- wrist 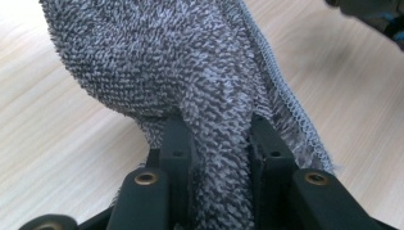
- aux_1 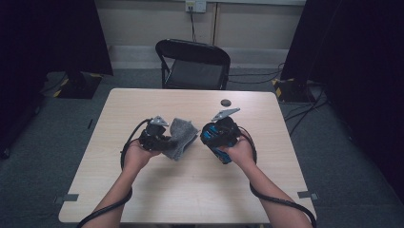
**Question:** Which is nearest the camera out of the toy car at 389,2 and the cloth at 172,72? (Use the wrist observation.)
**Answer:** The cloth.

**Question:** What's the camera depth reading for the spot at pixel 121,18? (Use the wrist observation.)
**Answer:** ~10 centimetres.

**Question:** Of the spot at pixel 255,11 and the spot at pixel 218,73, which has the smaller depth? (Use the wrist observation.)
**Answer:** The spot at pixel 218,73.

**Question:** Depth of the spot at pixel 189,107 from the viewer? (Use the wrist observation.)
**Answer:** ~9 centimetres.

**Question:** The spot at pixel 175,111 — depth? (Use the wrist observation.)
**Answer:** ~10 centimetres.

